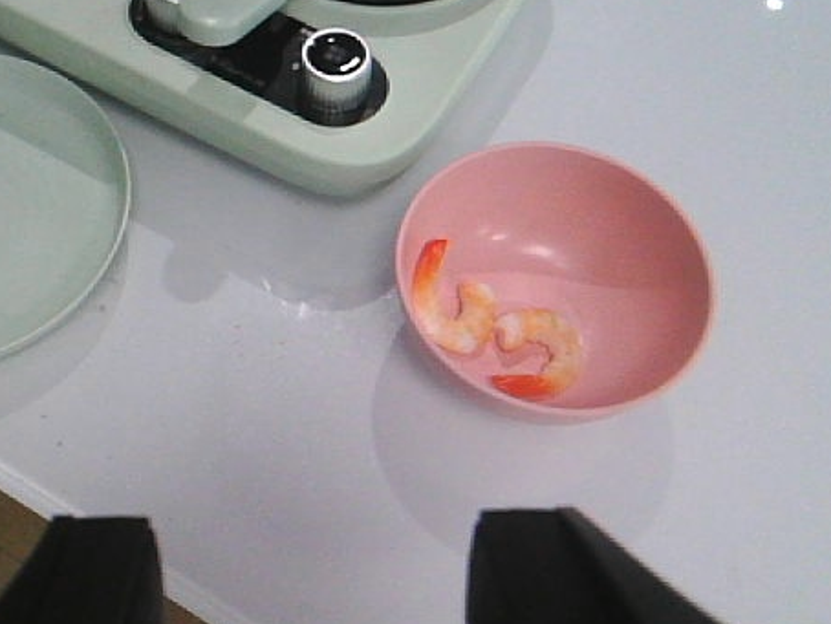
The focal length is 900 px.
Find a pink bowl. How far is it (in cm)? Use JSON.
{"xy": [551, 224], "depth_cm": 42.8}
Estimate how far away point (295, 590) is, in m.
0.38
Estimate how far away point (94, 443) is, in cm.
40.3
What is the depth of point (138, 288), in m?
0.44
